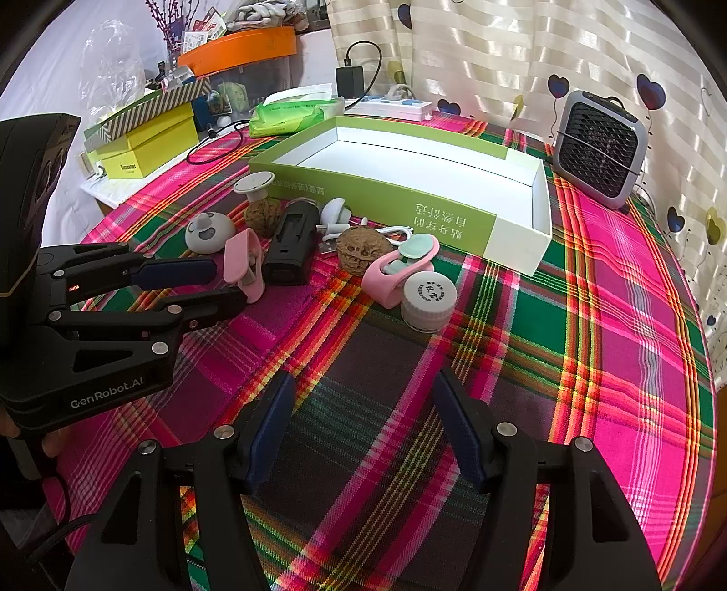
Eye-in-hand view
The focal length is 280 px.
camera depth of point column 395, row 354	0.135 metres
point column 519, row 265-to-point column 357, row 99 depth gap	0.262 metres
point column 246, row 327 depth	0.147 metres
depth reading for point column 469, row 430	0.073 metres
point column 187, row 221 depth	0.224 metres
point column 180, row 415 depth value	0.112 metres
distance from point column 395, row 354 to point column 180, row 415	0.117 metres
